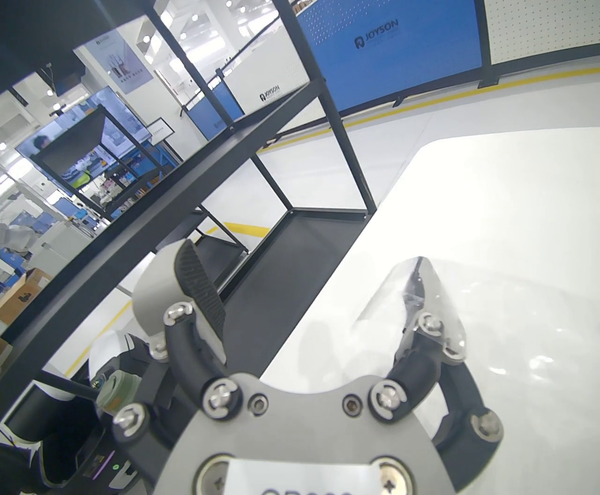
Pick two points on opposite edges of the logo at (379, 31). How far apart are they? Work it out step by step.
True size ~ 37.9 cm
Opposite edges: (355, 44), (398, 23)
Apparent size = sqrt((398 - 355)**2 + (44 - 23)**2) = 48 px
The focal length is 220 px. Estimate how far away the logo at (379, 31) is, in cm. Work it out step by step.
Depth = focal length * true size / apparent size = 220 * 37.9 / 48 = 173.7 cm
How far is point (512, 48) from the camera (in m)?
1.328
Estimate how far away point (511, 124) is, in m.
1.166
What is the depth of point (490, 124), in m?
1.253
